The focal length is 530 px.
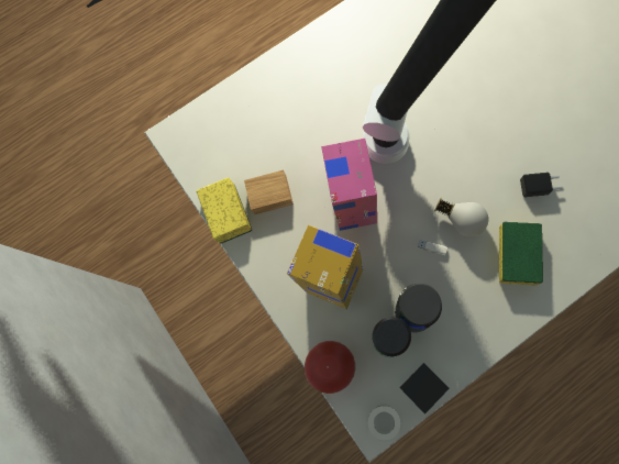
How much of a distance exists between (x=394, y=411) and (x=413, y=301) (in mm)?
188

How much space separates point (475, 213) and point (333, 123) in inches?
11.77

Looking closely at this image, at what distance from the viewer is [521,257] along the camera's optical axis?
2.668 ft

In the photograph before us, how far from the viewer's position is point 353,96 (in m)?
0.948

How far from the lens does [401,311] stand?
0.727m

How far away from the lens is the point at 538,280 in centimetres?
80.2

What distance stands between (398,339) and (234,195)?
1.199 feet

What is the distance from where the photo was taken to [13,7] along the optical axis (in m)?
1.901

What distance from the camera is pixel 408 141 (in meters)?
0.882

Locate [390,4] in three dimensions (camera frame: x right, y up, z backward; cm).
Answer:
(15.2, 42.4, -98.4)

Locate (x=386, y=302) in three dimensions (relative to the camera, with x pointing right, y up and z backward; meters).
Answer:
(0.125, -0.115, -0.854)

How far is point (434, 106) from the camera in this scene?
92.5 centimetres

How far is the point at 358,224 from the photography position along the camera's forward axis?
0.875m

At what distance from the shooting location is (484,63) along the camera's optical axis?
0.933 metres

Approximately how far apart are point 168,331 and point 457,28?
1.270m

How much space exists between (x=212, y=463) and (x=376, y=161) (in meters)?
0.793

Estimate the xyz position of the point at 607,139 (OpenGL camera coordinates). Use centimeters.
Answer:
(51.0, 15.9, -87.2)

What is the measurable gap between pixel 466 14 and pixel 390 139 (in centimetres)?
31.9
